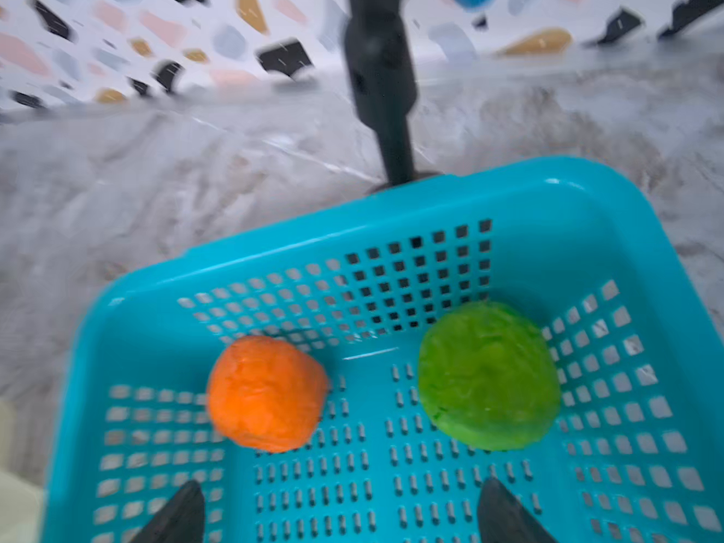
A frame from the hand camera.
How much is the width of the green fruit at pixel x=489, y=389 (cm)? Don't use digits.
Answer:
six centimetres
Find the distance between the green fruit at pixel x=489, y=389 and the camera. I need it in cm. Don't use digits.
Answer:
sixteen centimetres
